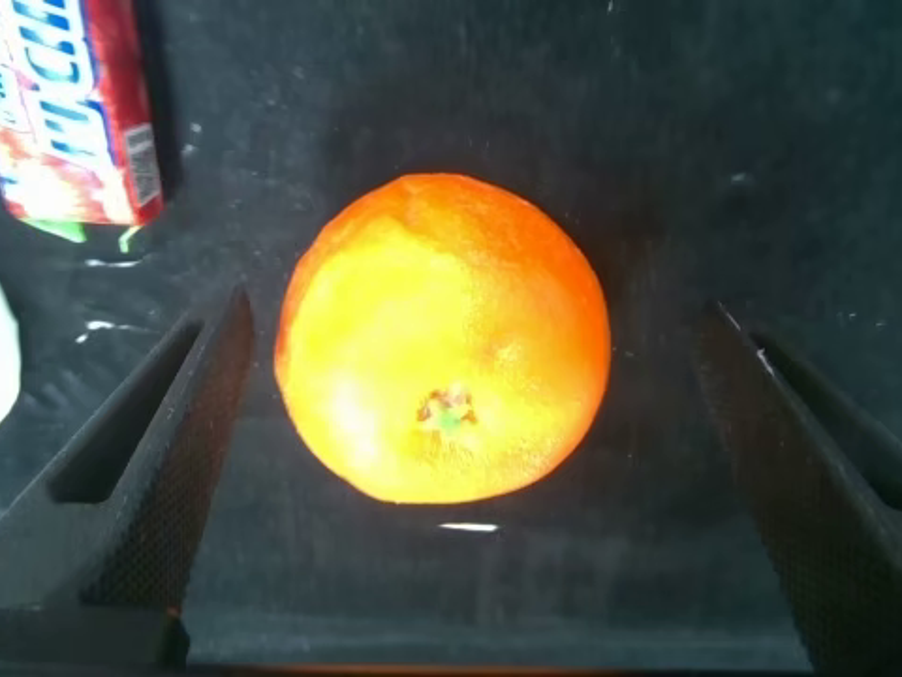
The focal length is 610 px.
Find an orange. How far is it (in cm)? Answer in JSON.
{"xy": [444, 339], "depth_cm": 11.2}
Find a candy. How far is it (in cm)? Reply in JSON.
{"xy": [59, 104], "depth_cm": 12.1}
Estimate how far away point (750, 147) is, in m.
0.14
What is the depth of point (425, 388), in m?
0.12
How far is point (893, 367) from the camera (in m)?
0.17
